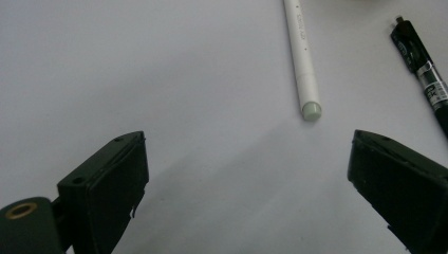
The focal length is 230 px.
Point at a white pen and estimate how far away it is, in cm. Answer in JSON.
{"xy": [302, 58], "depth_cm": 15.9}
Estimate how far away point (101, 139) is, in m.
0.128
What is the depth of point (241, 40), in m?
0.176
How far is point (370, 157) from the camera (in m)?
0.078
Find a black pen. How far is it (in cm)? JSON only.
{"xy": [425, 79], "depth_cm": 16.7}
